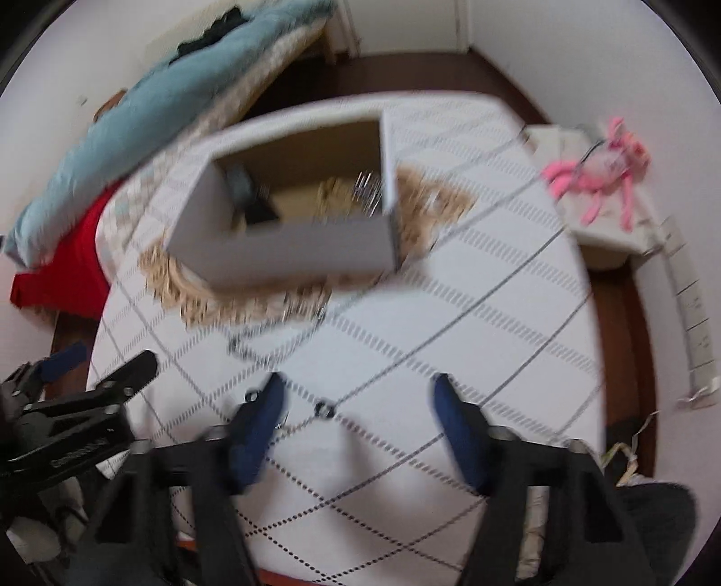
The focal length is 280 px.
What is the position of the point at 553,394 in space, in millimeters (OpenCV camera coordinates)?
(133, 60, 149)

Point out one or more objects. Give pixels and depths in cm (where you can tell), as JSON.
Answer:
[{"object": "silver chain", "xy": [270, 334]}, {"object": "white cardboard box", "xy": [288, 248], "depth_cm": 17.7}, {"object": "small ring", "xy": [323, 409]}, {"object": "pink toy", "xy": [595, 175]}]

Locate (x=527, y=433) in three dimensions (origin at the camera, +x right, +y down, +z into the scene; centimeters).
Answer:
(11.1, 8.4, 14.4)

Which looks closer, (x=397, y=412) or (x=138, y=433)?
(x=397, y=412)

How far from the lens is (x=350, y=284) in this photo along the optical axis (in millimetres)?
210

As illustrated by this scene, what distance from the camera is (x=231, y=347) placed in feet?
0.68

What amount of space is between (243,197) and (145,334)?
182 mm

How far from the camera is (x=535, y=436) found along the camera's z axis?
0.14 m

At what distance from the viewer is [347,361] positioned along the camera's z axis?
18.7 centimetres

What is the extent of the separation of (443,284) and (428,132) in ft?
0.66

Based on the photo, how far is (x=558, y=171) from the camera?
47.9 cm

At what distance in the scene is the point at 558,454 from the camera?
0.06 m

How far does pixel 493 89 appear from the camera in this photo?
1.03 metres

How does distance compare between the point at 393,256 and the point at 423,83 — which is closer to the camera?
the point at 393,256

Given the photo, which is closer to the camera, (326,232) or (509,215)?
(326,232)

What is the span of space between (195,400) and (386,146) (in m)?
0.25

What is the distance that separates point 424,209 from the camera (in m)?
0.23

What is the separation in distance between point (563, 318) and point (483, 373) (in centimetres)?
7.9
